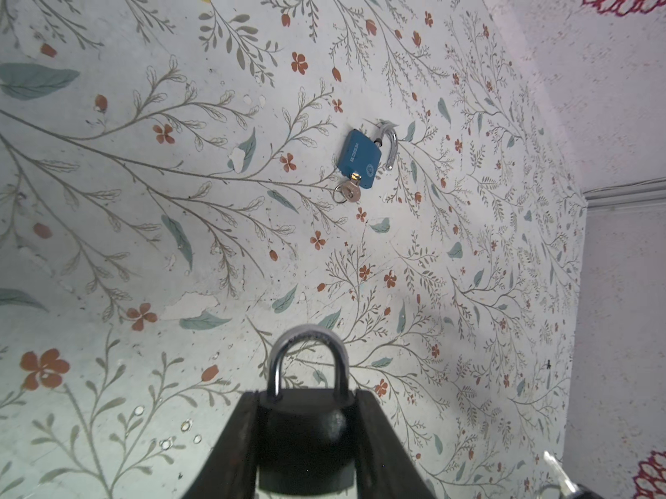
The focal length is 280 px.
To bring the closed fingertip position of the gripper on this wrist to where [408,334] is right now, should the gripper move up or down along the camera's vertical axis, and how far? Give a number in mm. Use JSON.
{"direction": "down", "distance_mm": 32}

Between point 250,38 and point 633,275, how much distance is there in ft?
2.693

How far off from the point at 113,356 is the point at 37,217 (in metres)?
0.077

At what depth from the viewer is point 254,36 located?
0.202 meters

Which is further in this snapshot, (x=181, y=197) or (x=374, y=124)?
(x=374, y=124)

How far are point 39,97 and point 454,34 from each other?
1.428 feet

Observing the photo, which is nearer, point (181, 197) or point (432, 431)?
point (181, 197)

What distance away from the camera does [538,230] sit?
522 mm

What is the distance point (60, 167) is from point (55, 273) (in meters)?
0.052

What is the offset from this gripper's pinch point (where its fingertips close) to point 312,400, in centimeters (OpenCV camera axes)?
(0.3, -0.6, -0.7)

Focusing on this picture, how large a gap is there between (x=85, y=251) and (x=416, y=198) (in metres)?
0.288

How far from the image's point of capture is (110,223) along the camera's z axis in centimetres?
14.4

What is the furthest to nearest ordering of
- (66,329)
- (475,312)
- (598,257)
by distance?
(598,257)
(475,312)
(66,329)

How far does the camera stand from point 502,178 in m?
0.443

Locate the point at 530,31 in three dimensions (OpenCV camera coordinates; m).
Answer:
(0.325, -0.339, 0.496)

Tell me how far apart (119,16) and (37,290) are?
0.150m

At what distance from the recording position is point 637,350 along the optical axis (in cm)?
58.3

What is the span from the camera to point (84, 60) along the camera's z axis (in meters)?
0.139

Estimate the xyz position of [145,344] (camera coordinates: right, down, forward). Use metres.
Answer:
(-0.109, 0.052, 0.153)

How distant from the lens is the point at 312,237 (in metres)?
0.227

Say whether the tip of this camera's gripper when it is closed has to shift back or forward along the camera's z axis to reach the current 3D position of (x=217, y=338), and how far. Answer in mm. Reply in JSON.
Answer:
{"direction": "forward", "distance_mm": 84}

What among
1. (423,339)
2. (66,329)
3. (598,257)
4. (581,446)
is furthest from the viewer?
(598,257)

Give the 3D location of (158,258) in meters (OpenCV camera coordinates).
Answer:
(-0.105, 0.005, 0.158)

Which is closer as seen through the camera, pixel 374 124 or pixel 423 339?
pixel 374 124

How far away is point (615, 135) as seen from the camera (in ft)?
1.970

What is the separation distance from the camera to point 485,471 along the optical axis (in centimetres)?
38.0

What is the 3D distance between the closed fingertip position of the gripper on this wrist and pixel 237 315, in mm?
109
